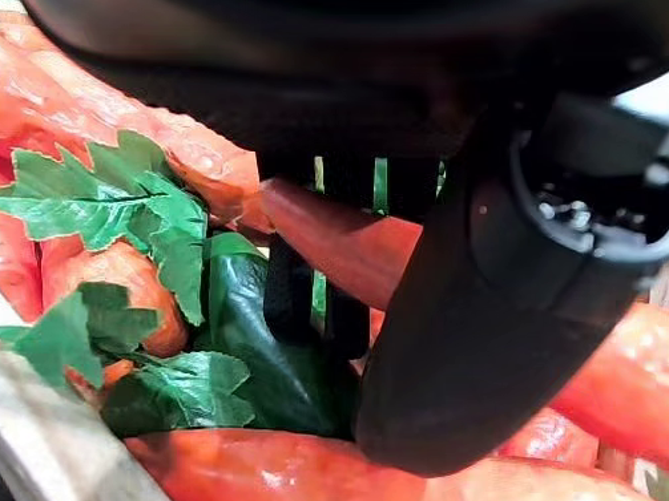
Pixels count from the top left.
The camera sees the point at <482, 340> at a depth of 6 centimetres.
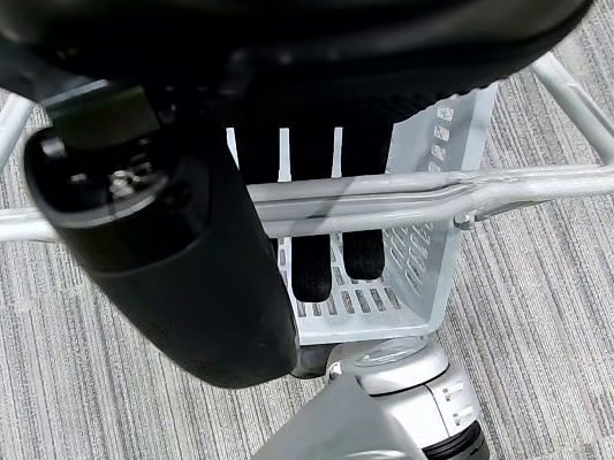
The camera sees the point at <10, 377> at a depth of 68 centimetres.
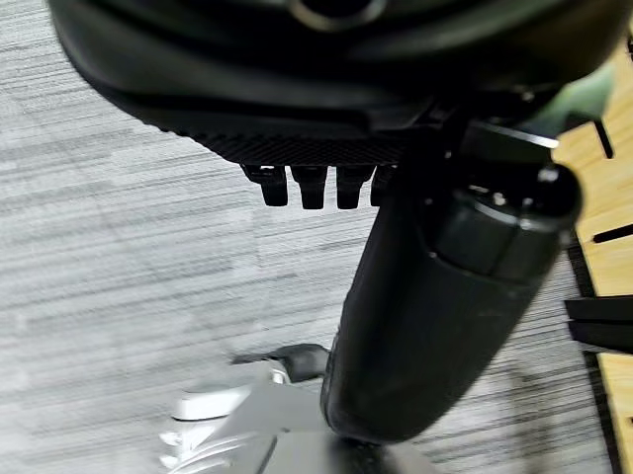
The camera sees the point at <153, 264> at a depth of 65 centimetres.
